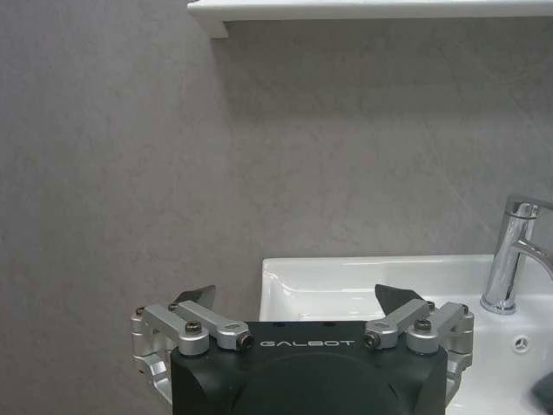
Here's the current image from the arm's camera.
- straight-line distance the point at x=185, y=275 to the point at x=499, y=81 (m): 0.62
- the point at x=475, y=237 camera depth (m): 0.61
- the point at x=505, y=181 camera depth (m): 0.58
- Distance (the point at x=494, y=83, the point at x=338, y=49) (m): 0.26
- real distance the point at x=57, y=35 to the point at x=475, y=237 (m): 0.77
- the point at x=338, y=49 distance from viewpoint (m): 0.53
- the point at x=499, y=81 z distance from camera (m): 0.54
